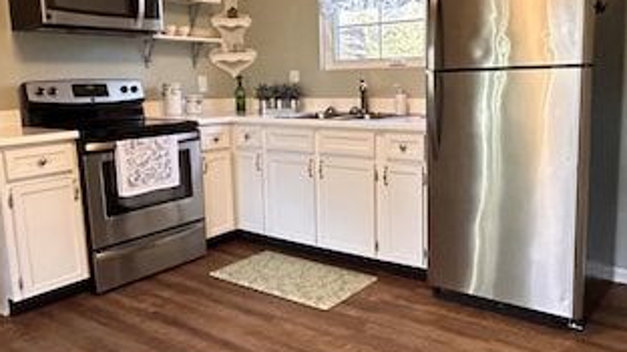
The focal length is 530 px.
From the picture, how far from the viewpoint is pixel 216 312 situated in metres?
2.74

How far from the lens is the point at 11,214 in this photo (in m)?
2.72

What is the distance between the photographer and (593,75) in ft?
7.17

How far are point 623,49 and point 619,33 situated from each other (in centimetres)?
15

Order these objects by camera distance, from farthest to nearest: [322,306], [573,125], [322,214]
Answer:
[322,214] → [322,306] → [573,125]

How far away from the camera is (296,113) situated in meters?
4.00

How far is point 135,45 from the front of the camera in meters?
3.79

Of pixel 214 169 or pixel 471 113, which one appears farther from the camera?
pixel 214 169

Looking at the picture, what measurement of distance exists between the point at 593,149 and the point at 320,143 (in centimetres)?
158

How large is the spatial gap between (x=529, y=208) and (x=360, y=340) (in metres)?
0.98

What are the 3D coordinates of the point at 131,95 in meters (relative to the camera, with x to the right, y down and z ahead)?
(-1.16, -0.53, 3.50)

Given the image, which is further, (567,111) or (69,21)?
(69,21)

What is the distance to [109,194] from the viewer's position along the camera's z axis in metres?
3.03

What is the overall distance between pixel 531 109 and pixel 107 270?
2396mm

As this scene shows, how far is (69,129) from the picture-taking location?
9.77 ft

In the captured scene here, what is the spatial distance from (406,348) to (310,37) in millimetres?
2497

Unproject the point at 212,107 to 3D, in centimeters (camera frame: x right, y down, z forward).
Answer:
(-80, -56, 432)

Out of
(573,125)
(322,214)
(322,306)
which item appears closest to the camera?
(573,125)

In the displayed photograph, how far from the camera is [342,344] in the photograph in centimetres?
235

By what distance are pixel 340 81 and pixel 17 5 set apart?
2055 mm

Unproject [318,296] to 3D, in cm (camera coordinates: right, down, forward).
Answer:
(4, 65, 287)

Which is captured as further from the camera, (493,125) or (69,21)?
(69,21)

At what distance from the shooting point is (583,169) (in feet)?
7.26
